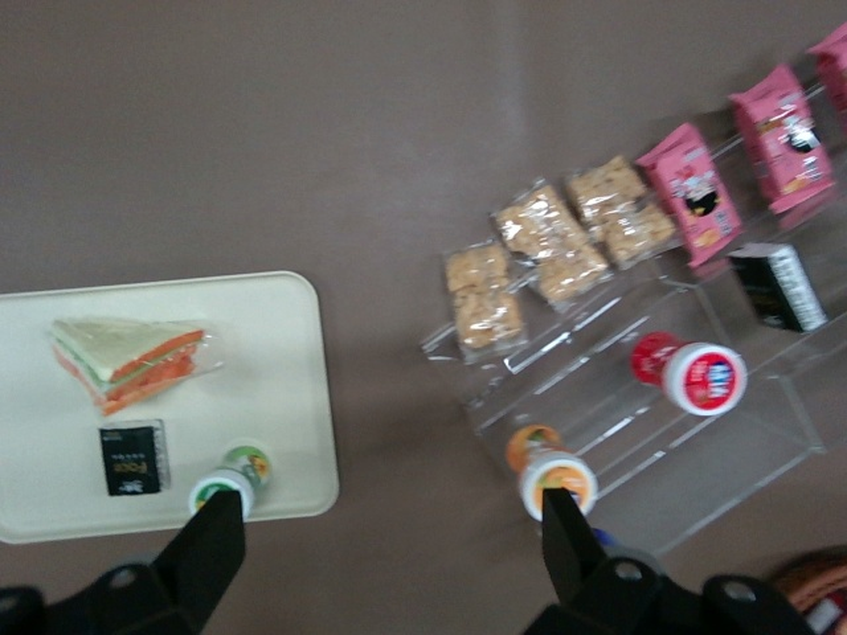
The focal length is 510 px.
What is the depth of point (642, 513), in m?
0.576
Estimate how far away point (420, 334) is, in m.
0.539
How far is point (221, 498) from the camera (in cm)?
13.1
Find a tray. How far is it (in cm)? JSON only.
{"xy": [264, 345], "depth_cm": 53.1}
